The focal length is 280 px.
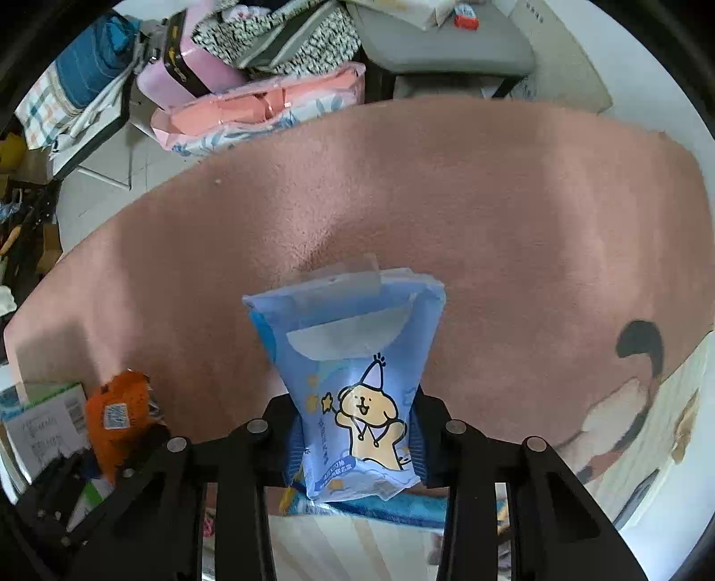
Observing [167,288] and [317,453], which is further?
[167,288]

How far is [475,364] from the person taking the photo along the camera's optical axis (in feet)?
0.409

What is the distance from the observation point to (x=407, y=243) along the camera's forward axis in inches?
4.64

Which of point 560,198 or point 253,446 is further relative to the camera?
point 560,198

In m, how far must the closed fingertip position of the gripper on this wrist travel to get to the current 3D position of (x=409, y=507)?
0.098

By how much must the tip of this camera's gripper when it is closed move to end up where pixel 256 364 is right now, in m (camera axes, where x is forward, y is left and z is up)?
(0.000, 0.051, 0.005)

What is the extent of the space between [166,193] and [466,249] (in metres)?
0.161

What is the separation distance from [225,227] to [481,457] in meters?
0.139

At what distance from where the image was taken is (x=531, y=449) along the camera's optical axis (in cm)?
6.2

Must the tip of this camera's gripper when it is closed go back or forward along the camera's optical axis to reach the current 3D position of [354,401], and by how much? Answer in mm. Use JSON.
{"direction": "back", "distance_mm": 39}

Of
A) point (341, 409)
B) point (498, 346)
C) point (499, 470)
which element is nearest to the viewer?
point (499, 470)

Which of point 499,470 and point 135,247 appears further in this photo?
point 135,247

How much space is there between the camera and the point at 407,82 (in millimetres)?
413

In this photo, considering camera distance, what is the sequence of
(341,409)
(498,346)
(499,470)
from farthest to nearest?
1. (498,346)
2. (341,409)
3. (499,470)

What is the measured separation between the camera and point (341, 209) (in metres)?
0.117

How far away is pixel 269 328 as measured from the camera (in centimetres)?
7.9

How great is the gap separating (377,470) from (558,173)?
172 millimetres

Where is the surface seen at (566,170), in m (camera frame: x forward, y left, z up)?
(0.107, -0.118, 0.074)

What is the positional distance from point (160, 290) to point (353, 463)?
0.133 m

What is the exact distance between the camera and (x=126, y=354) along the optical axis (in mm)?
134

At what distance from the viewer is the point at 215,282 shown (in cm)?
12.4

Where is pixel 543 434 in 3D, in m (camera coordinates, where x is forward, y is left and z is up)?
(0.130, -0.119, -0.084)

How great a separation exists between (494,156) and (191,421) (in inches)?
8.93

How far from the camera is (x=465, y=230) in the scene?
116 millimetres

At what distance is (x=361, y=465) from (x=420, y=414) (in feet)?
0.109

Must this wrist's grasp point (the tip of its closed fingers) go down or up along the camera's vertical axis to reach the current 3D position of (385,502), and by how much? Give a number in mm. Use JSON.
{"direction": "down", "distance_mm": 86}

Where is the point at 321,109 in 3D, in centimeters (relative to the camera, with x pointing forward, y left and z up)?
(44.0, 6.8, 37.9)
